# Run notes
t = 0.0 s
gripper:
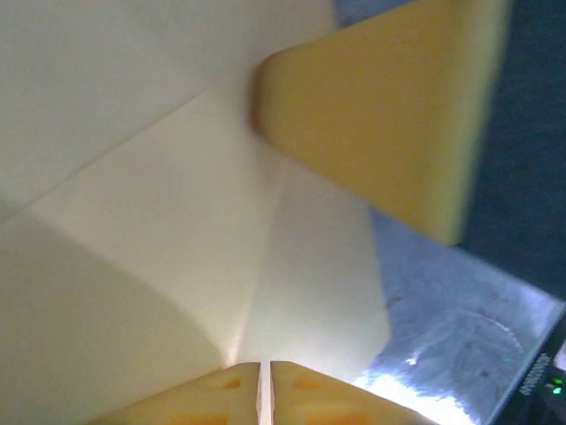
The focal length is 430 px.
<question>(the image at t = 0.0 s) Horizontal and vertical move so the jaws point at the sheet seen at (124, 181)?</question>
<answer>2.2 centimeters left, 4.9 centimeters up</answer>
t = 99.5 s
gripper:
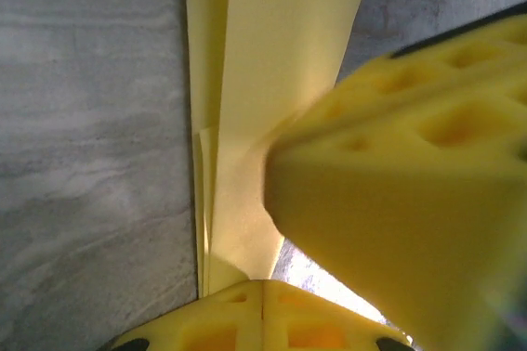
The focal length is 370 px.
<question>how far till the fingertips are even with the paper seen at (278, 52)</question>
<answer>1.3 centimeters</answer>
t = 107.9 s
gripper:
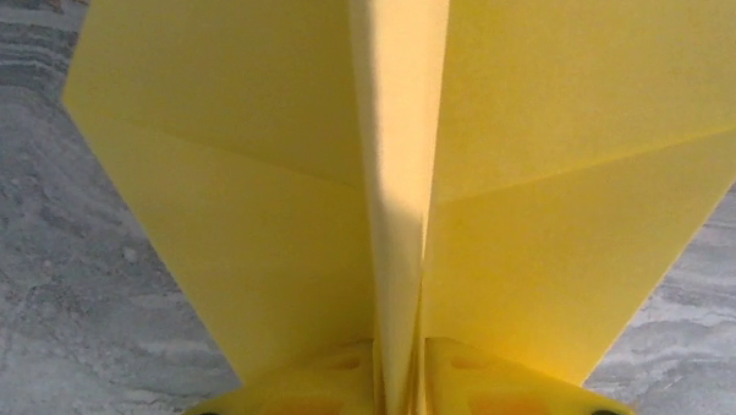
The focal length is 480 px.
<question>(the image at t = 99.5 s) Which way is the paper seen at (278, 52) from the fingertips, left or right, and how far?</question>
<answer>0.4 centimeters right</answer>
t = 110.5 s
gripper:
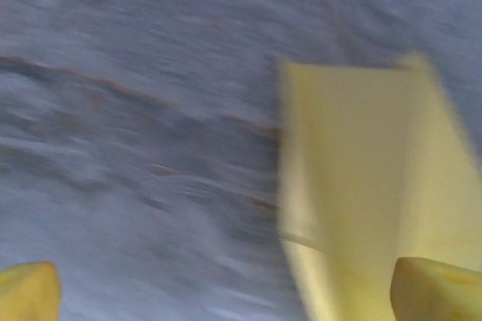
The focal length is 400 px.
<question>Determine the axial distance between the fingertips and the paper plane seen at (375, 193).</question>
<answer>10.9 centimeters</answer>
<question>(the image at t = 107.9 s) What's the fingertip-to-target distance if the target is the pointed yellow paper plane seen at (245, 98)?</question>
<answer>5.8 centimeters</answer>
